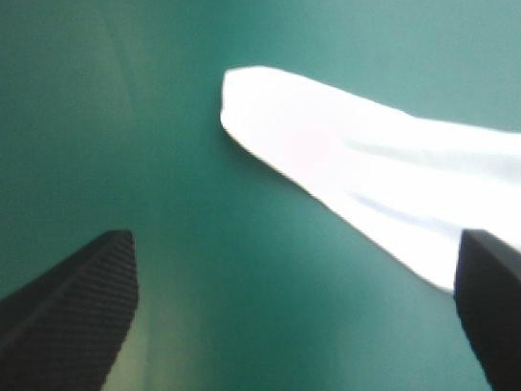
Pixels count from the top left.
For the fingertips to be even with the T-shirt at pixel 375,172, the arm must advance 17.7 cm.
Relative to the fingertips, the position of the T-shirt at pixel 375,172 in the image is higher.
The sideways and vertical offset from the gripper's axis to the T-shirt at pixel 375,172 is 5.2 cm right and 5.7 cm down.
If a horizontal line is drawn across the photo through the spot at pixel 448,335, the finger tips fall above it.
